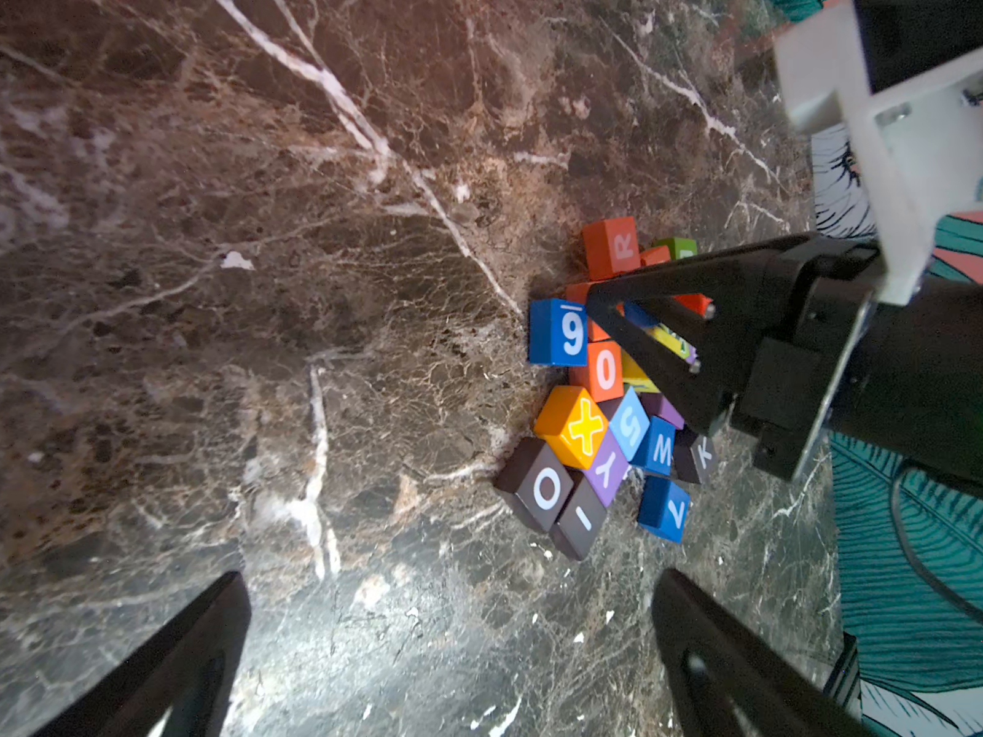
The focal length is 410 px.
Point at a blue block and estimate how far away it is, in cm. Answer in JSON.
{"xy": [559, 326], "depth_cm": 20.1}
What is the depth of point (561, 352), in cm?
20.2
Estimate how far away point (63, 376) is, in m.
0.11
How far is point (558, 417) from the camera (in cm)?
20.3
